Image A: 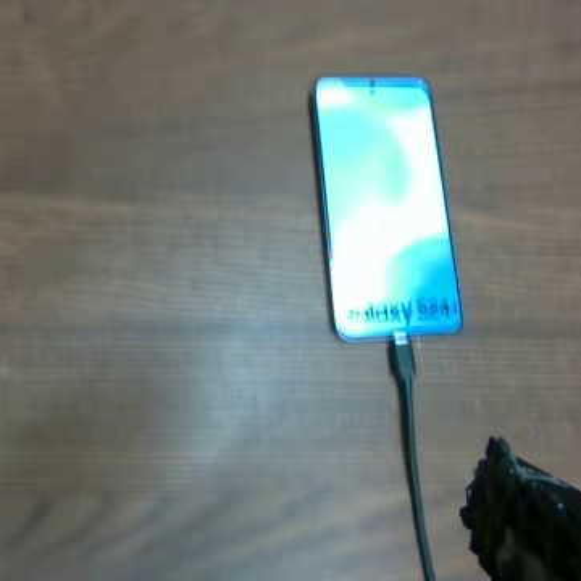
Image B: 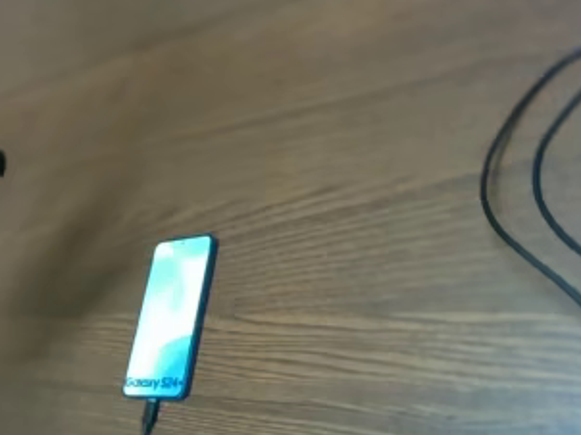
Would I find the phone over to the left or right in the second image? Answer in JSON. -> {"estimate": "left"}
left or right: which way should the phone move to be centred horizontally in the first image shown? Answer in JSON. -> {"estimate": "left"}
